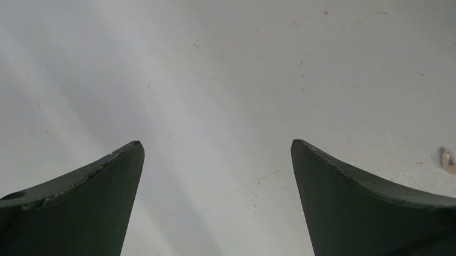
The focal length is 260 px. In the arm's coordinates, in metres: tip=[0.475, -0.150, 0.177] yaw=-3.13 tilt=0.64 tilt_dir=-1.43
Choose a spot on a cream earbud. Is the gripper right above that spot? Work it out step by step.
Cream earbud: at (453, 168)
Going straight down, the gripper lands at: (230, 96)
Gap right in the image: about 0.266 m
Gap up in the image: about -0.083 m
Image right, in the arm's axes = (cos(yaw), sin(yaw)) = (cos(-3.13), sin(-3.13)) = (-1.000, -0.012)
Image up, in the arm's axes = (-sin(yaw), cos(yaw)) = (0.012, -1.000)
Move = gap right * image right + gap up * image up = 0.266 * (-1.000, -0.012) + (-0.083) * (0.012, -1.000) = (-0.267, 0.080) m
Goal = tip + move = (0.475, -0.150) + (-0.267, 0.080) = (0.208, -0.070) m
Length of the move = sqrt((-0.267)^2 + 0.080^2) = 0.279 m
Lined up (within 0.02 m)? 0.279 >= 0.02, so no
